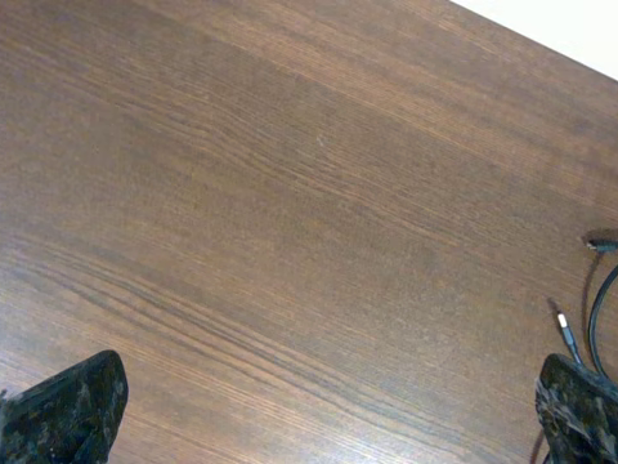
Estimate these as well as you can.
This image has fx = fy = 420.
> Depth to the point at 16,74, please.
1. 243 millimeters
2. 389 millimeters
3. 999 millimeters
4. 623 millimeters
2
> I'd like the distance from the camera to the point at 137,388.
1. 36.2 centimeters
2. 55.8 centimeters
1
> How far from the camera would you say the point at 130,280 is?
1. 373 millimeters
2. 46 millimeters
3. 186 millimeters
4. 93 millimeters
1
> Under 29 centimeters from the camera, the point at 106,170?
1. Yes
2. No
2
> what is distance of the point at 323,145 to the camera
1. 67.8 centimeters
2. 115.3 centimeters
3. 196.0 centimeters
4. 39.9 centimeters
4
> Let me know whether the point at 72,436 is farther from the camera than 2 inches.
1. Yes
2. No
1
